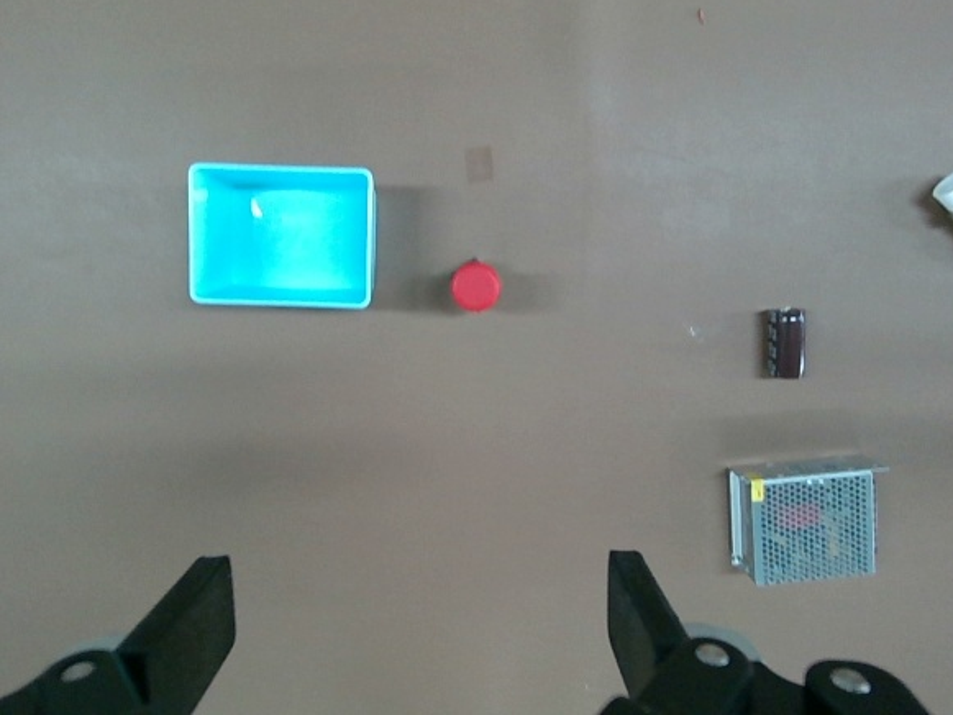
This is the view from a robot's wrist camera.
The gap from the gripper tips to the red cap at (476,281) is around 0.351 m.
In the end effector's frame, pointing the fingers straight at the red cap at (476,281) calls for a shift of 0.019 m to the right and 0.070 m up.
